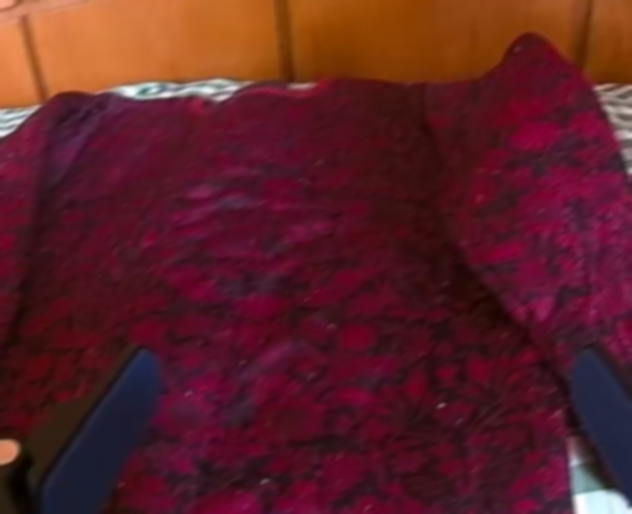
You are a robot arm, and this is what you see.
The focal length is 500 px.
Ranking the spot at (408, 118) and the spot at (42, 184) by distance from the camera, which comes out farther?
The spot at (408, 118)
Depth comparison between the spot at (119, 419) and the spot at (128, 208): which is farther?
The spot at (128, 208)
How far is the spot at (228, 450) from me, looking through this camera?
Approx. 0.211 m
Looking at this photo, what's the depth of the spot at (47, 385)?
Approx. 0.238 m
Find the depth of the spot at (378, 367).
Approx. 0.242 m
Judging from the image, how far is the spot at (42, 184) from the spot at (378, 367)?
Approx. 0.286 m
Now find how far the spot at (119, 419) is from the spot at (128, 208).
Approx. 0.273 m
